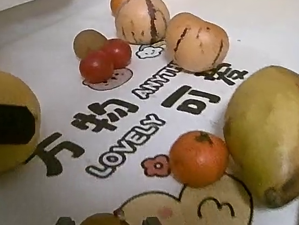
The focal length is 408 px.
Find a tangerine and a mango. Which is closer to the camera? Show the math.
Tangerine: pixel (199, 157), depth ~ 19.0 cm
Mango: pixel (276, 132), depth ~ 16.5 cm
Compare the depths: 16.5 < 19.0
Answer: mango
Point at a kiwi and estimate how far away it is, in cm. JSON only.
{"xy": [89, 42], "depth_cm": 32.5}
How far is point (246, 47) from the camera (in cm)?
33.1
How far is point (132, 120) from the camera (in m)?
0.257
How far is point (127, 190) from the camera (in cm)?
20.6
